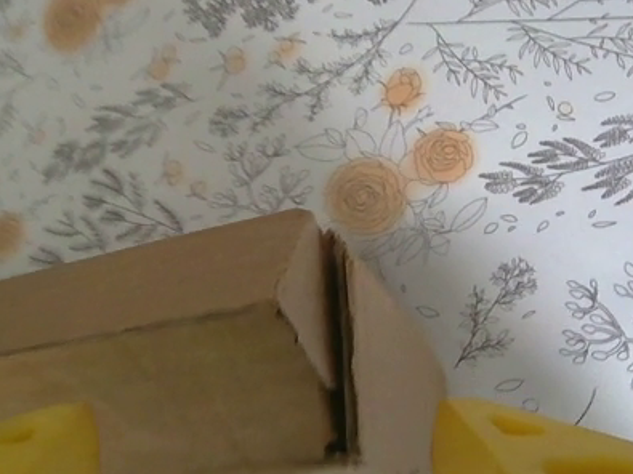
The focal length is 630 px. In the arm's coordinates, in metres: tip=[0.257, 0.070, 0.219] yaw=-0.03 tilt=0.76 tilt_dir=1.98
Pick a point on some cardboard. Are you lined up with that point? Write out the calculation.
Cardboard: pixel (258, 380)
Going straight down, the gripper lands at: (363, 397)
Error right in the image ≈ -0.019 m
Error up in the image ≈ 0.005 m
Image right, in the arm's axes = (cos(yaw), sin(yaw)) = (cos(-0.03), sin(-0.03)) = (1.000, -0.030)
Image up, in the arm's axes = (-sin(yaw), cos(yaw)) = (0.030, 1.000)
Move = error right × image right + error up × image up = -0.019 × (1.000, -0.030) + 0.005 × (0.030, 1.000) = (-0.019, 0.006) m
New position = tip + move = (0.257, 0.070) + (-0.019, 0.006) = (0.238, 0.076) m
Distance to move = √((-0.019)² + 0.006²) = 0.01992 m
Lined up (within 0.02 m)? 0.01992 < 0.02, so yes
